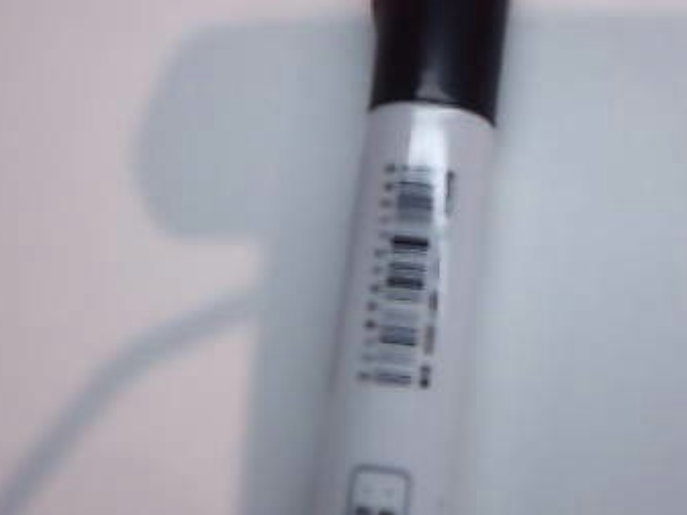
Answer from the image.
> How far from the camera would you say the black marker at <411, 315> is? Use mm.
96 mm
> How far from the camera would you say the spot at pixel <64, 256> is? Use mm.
120 mm
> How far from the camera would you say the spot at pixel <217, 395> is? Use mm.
113 mm
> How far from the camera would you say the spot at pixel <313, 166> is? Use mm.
117 mm
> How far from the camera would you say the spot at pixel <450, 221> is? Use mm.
97 mm
